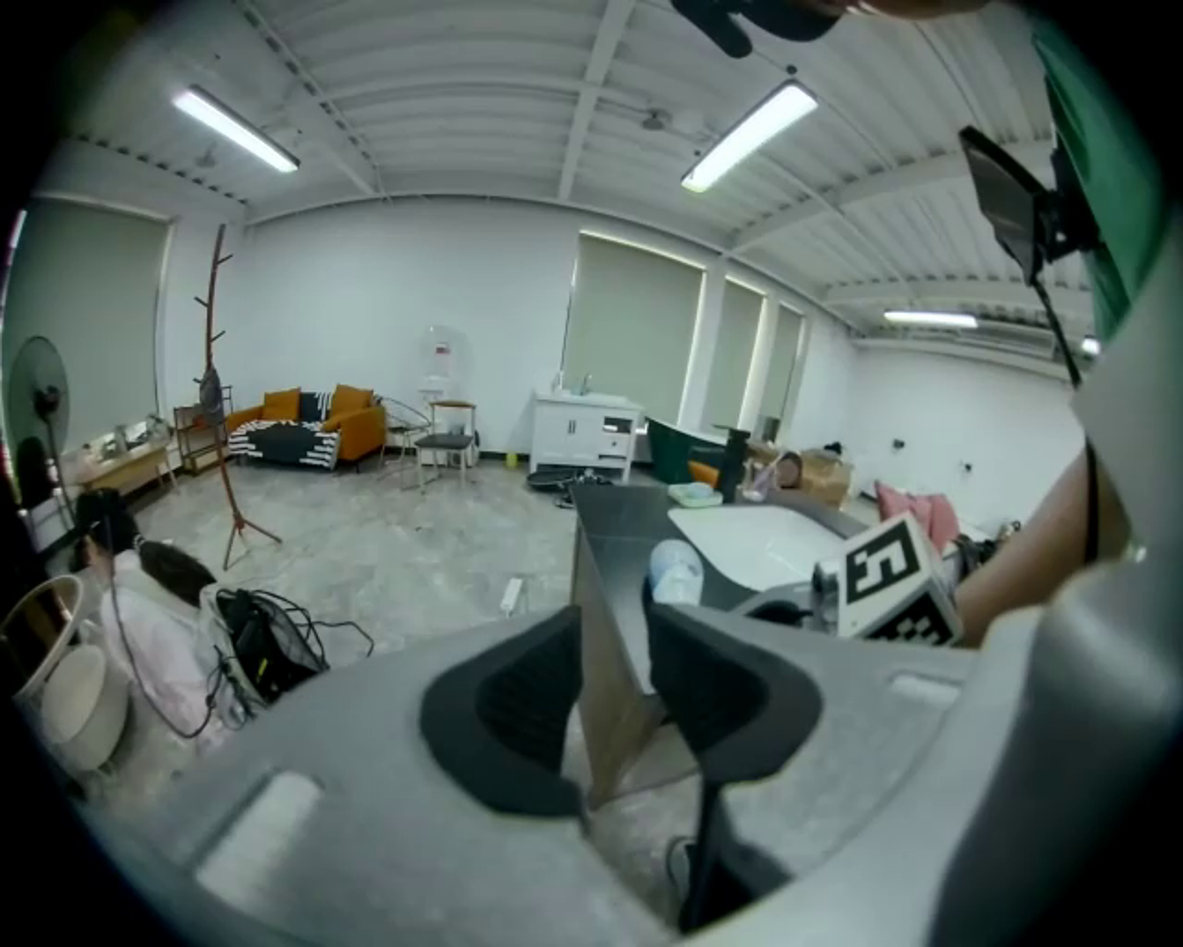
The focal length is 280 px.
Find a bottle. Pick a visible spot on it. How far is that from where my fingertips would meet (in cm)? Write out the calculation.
Where the fingertips would meet: at (626, 595), depth ≈ 11.0 cm
Bottle: at (677, 574), depth ≈ 29.8 cm
Forward = object depth - fingertip depth = 29.8 - 11.0 = 18.8 cm
Right of the fingertips ≈ 7.1 cm
Down from the fingertips ≈ 6.7 cm
Straight-line distance = sqrt(forward^2 + right^2 + down^2) = sqrt(18.8^2 + 7.1^2 + 6.7^2) = 21.2 cm
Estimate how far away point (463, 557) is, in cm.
134.0
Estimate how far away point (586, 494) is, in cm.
58.0
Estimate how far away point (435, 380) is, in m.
2.191
